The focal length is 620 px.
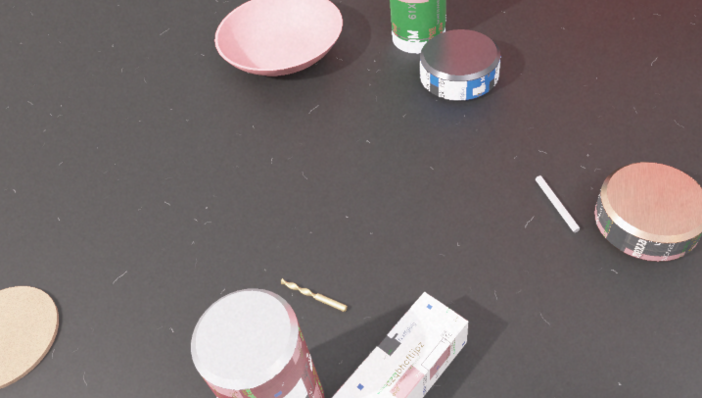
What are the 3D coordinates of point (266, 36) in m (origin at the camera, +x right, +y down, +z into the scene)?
(-0.104, -0.200, 0.756)

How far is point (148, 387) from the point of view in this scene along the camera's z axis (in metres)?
0.490

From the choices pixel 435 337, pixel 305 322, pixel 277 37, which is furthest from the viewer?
pixel 277 37

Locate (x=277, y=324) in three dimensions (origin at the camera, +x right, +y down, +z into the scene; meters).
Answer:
(-0.044, 0.076, 0.375)

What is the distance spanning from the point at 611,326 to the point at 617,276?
0.047m

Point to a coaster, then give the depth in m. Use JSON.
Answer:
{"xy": [0, 339], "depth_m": 0.528}

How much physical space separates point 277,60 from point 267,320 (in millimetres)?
422

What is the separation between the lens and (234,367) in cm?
36.1

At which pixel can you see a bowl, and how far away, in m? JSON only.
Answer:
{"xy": [279, 33], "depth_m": 0.757}

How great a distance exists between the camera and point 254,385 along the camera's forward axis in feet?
1.169

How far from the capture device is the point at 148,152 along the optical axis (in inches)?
25.86

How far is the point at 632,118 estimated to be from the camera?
2.007 feet

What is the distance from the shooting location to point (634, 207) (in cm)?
50.3

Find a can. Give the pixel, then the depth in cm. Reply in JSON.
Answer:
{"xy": [459, 65], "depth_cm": 63.7}

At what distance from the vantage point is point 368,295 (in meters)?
0.520

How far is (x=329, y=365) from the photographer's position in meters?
0.485

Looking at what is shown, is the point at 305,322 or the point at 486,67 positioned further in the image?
the point at 486,67

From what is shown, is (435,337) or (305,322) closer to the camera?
(435,337)

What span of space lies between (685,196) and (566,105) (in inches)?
6.61

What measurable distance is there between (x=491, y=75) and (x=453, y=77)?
0.134 ft
